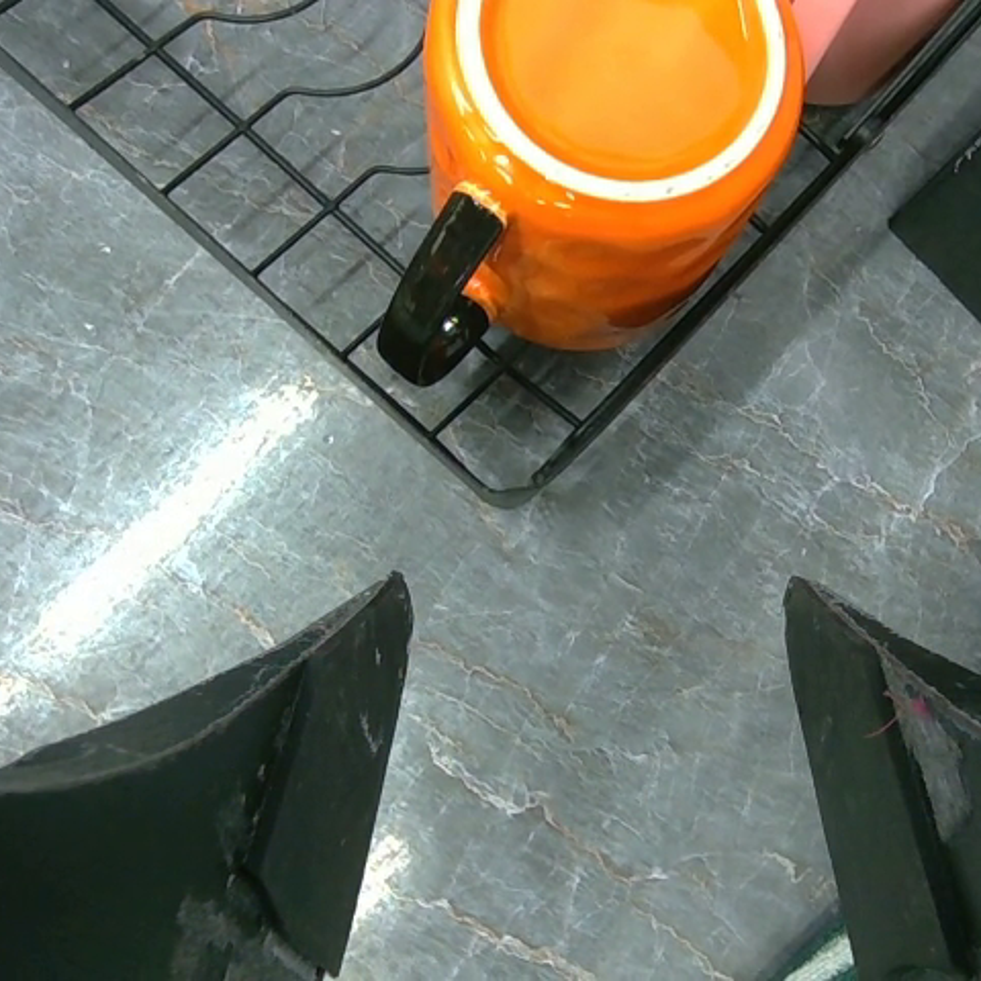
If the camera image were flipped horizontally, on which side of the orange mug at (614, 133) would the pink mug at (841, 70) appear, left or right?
Left
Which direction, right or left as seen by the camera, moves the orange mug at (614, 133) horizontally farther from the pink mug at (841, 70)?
Left
